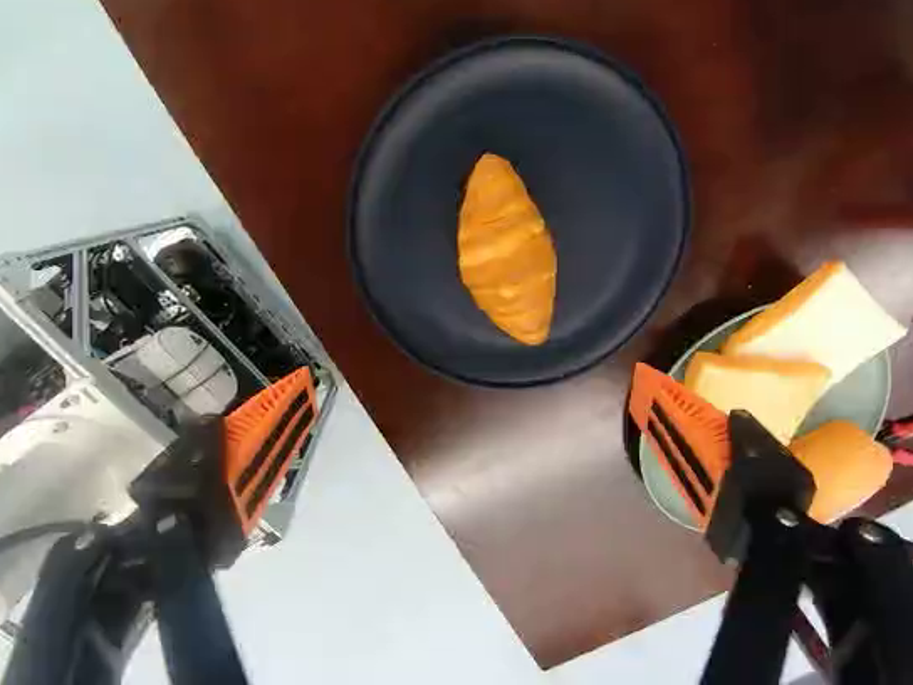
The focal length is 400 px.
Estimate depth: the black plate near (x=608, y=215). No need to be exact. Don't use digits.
Twelve inches.

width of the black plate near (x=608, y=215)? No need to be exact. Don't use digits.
Ten inches.

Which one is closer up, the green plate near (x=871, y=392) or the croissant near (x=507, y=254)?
The croissant.

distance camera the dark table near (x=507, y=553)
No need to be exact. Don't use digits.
Sixteen inches.

